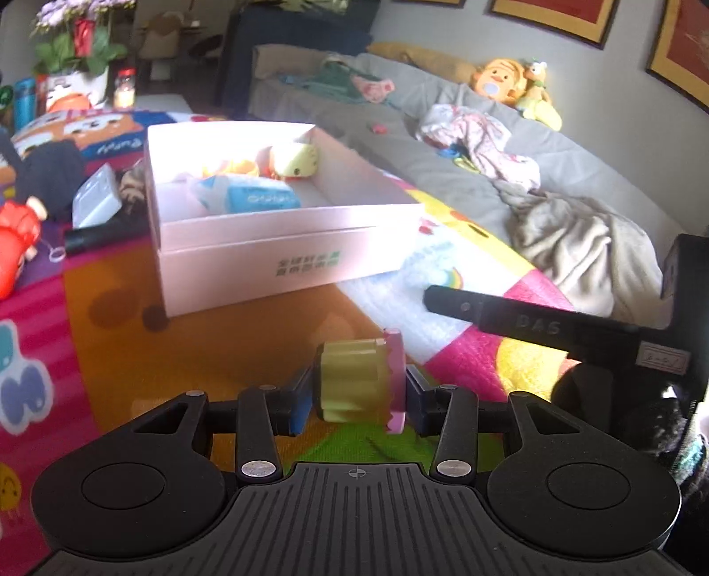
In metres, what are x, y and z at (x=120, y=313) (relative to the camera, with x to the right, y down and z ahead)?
(-0.150, 0.013, 0.174)

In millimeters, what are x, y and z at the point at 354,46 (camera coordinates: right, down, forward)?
(-2, -1704, 1822)

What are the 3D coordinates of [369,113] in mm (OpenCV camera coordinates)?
(61, -747, 1228)

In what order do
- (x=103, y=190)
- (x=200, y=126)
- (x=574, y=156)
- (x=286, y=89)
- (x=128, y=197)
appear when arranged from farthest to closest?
(x=286, y=89) → (x=574, y=156) → (x=200, y=126) → (x=128, y=197) → (x=103, y=190)

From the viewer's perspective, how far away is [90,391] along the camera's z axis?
0.131m

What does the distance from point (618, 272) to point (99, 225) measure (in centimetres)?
77.8

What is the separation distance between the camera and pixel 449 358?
0.232m

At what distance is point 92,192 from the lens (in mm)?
210

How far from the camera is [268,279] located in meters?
0.215

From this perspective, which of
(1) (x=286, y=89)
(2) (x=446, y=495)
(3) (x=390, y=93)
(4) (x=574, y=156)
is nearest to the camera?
(2) (x=446, y=495)

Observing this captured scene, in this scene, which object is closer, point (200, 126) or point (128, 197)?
point (128, 197)

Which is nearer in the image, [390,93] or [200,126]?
[200,126]

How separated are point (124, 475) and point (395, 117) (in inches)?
60.33

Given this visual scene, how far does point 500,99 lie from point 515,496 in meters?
1.600

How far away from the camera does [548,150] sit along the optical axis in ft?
3.339

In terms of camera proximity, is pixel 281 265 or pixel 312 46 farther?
pixel 312 46

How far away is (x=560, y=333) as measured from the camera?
13.6cm

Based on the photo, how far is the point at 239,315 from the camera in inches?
8.10

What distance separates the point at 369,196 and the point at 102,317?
0.802ft

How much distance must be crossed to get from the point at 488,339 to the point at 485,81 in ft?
4.945

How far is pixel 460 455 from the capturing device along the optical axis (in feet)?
0.215

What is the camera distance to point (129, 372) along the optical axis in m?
0.149

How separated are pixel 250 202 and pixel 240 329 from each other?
92 millimetres
